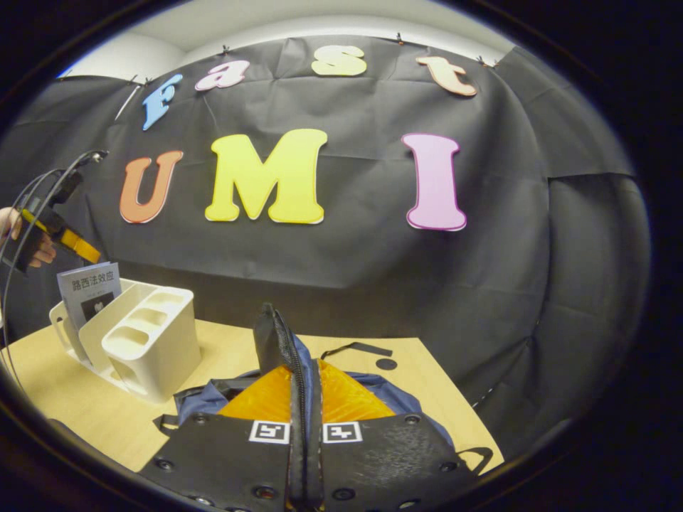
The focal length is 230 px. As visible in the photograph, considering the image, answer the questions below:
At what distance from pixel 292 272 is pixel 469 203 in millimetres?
548

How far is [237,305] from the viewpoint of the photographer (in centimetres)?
63.4

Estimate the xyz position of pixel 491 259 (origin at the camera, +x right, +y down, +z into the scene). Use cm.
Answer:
(44.7, -0.3, 59.3)

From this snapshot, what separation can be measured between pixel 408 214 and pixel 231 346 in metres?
0.61

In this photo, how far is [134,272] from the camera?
62.3cm

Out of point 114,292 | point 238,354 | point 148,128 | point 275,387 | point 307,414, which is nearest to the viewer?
point 307,414

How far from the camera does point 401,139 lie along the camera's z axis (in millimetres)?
598

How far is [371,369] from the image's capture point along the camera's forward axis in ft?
1.65

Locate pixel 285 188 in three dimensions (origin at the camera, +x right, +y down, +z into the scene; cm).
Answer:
(-14.9, -21.8, 62.2)

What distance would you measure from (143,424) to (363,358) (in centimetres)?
54.3

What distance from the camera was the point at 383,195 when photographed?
607 millimetres

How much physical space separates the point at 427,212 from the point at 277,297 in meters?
0.49

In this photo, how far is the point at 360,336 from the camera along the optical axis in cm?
65.7

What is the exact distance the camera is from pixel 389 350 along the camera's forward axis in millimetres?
601

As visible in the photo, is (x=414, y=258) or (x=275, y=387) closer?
(x=275, y=387)

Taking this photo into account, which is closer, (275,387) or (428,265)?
(275,387)

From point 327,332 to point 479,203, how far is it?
61.9 centimetres

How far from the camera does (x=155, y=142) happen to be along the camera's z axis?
60.1 centimetres

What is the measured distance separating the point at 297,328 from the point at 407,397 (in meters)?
0.40

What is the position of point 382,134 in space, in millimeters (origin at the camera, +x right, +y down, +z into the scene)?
(135, -408, 606)

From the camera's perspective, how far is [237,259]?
62.6cm

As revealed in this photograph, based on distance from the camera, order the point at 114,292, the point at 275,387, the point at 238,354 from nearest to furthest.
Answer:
1. the point at 275,387
2. the point at 114,292
3. the point at 238,354
